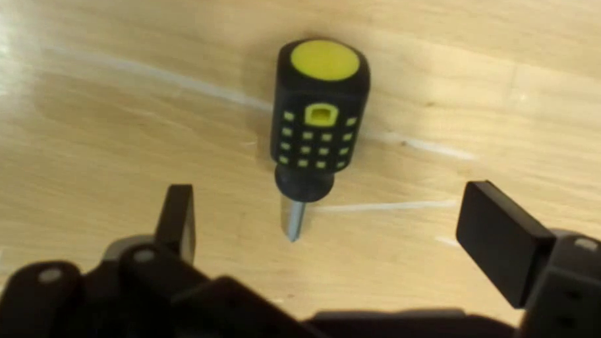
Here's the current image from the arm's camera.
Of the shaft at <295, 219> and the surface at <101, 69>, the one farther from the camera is the shaft at <295, 219>.
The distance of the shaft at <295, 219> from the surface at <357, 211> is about 3.1 cm.
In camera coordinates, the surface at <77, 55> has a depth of 19.9 cm.
